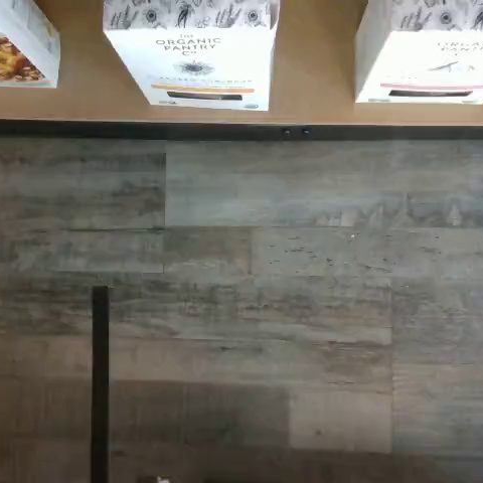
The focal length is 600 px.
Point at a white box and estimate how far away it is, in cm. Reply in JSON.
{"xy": [191, 55], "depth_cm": 46.9}
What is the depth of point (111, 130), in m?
0.656
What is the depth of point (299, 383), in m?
0.653
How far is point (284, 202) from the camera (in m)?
0.668
